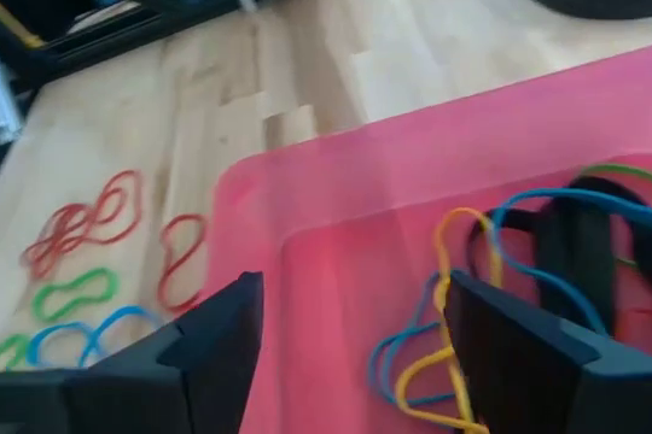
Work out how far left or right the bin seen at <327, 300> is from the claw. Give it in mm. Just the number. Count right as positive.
-7
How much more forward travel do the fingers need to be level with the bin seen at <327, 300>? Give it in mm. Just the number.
104
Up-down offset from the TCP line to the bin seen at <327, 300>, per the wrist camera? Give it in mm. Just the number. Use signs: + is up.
-71
